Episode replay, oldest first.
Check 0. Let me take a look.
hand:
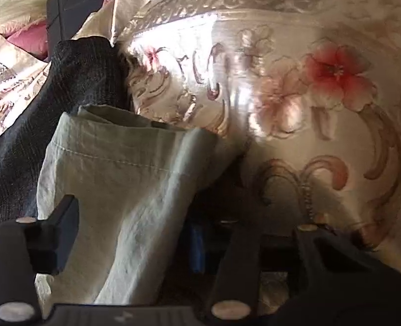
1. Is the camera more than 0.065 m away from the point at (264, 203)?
yep
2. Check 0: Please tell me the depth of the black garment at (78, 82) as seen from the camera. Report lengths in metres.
Somewhere near 0.315 m.
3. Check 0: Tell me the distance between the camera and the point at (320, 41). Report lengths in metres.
Its depth is about 0.125 m.
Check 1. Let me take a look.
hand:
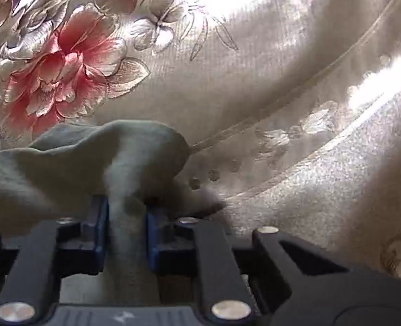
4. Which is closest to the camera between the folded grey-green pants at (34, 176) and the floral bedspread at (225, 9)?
The folded grey-green pants, by the look of it.
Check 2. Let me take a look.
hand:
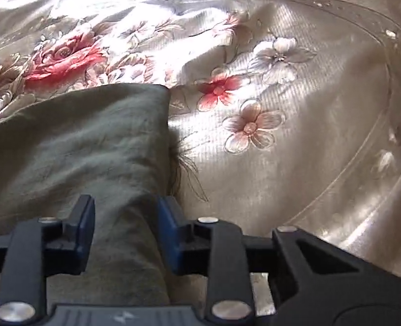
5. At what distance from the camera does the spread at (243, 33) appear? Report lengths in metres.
0.293 m or so.
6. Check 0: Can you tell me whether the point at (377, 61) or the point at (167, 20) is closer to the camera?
That would be the point at (377, 61).
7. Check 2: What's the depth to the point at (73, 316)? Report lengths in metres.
The camera is 0.056 m from the point at (73, 316).
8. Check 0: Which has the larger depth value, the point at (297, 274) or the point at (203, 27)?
That would be the point at (203, 27).
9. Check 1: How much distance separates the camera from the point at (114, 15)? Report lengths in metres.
That's 0.236 m.
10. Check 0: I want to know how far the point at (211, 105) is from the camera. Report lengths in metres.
Roughly 0.184 m from the viewpoint.
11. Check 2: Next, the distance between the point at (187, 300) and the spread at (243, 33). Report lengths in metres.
Roughly 0.215 m.
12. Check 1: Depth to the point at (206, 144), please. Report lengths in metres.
Somewhere near 0.171 m.
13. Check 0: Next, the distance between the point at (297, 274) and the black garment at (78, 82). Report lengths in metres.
They're about 0.287 m apart.
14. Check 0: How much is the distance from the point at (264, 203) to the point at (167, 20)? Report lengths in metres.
I get 0.156 m.
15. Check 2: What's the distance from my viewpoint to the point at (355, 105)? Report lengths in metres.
The camera is 0.217 m from the point at (355, 105).
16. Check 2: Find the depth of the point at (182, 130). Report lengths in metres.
It's roughly 0.249 m from the lens.
